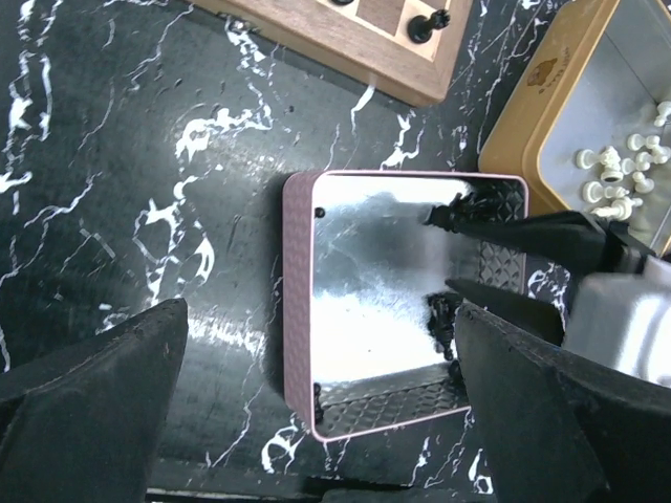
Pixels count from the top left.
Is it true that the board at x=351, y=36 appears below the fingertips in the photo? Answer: no
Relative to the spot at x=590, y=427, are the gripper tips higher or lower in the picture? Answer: higher
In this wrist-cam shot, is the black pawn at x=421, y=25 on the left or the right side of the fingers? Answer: right
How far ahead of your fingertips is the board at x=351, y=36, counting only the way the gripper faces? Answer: 205 millimetres
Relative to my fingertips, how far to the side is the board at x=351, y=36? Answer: right by 18 millimetres
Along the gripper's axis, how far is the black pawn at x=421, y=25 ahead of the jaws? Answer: 219 millimetres
